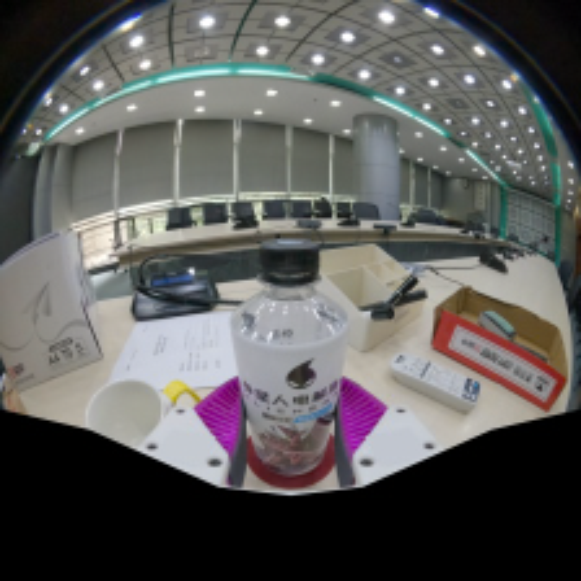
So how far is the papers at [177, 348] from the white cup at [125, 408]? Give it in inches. 7.6 inches.
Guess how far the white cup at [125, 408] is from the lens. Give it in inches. 5.5 inches.
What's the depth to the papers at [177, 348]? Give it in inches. 12.9 inches.
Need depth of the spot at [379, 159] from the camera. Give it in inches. 144.3 inches.
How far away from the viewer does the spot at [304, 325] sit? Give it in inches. 3.8 inches.
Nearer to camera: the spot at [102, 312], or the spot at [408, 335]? The spot at [408, 335].
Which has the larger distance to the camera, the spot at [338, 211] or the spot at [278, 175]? The spot at [338, 211].
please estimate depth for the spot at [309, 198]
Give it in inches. 219.4 inches.
